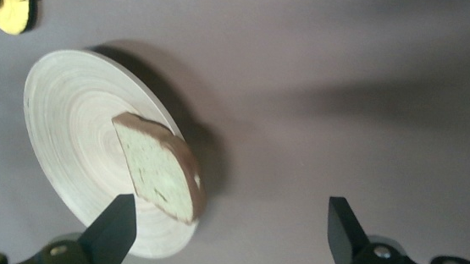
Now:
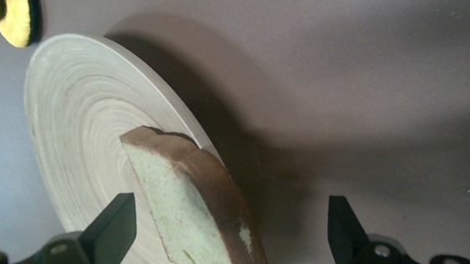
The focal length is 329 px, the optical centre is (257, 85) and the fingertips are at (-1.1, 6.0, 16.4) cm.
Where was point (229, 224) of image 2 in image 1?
[190, 175]
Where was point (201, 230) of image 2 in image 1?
[173, 177]
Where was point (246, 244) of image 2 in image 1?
[197, 183]
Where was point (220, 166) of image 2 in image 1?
[186, 145]
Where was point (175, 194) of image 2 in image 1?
[158, 158]
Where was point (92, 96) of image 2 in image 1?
[87, 87]
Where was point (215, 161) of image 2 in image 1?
[183, 143]
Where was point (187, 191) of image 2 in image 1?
[168, 158]
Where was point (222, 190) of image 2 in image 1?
[187, 158]
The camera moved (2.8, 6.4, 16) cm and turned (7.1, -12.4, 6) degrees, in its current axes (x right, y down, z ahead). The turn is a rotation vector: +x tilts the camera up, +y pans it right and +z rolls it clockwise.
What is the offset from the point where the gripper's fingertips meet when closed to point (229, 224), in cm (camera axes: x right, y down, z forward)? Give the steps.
In image 1: (190, 175)
Lens distortion: small
Corrected for the turn = (190, 175) rotated by (-7.1, 12.4, -6) degrees = (273, 222)
Shift in x = 273 - 229 = 44 px
Pixels from centre = 273 - 257 = 16 px
Depth = (focal length × move right - pixels from centre × move ahead) / shift = (329 × 2.8 - 16 × 16) / 44 = (921.2 - 256) / 44 = 665.2 / 44 = 15.1 cm
Right of the camera = (x - centre x) × depth / focal length = (229 - 257) × 15.1 / 329 = -1.3 cm
Down from the camera = (y - centre y) × depth / focal length = (224 - 85) × 15.1 / 329 = 6.4 cm
From the fingertips = (right, down, depth) - fingertips = (-1.3, 6.4, 15.1) - (-1.1, 6.0, 16.4) = (-0.2, 0.4, -1.3) cm
Between the fingers? yes
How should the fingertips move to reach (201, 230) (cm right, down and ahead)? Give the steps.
In image 1: (173, 177)
Lens distortion: small
Corrected for the turn = (173, 177) rotated by (-7.1, 12.4, -6) degrees = (256, 224)
Shift in x = 256 - 201 = 55 px
Pixels from centre = 256 - 257 = -1 px
Depth = (focal length × move right - pixels from centre × move ahead) / shift = (329 × 2.8 - (-1) × 16) / 55 = (921.2 - (-16)) / 55 = 937.2 / 55 = 17.0 cm
Right of the camera = (x - centre x) × depth / focal length = (201 - 257) × 17.0 / 329 = -2.9 cm
Down from the camera = (y - centre y) × depth / focal length = (230 - 85) × 17.0 / 329 = 7.5 cm
From the fingertips = (right, down, depth) - fingertips = (-2.9, 7.5, 17.0) - (-1.1, 6.0, 16.4) = (-1.8, 1.5, 0.6) cm
Between the fingers? maybe
